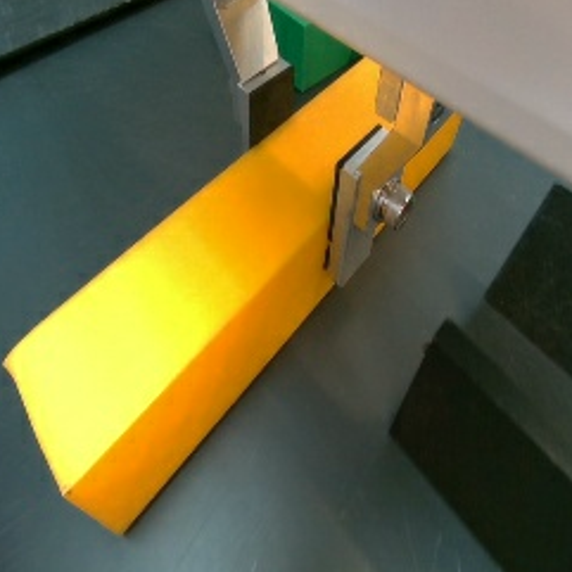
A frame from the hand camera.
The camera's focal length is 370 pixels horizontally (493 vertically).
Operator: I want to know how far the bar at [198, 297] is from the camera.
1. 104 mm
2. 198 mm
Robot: 1. 104 mm
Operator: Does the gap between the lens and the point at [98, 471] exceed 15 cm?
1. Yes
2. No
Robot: 2. No
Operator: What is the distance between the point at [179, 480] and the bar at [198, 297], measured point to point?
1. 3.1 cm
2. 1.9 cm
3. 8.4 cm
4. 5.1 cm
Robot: 4. 5.1 cm
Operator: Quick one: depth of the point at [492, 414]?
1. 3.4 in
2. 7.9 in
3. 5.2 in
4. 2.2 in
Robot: 1. 3.4 in
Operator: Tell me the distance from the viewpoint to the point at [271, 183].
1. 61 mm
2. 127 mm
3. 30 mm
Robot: 2. 127 mm
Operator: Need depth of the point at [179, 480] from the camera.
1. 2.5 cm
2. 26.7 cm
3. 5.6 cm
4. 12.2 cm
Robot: 4. 12.2 cm
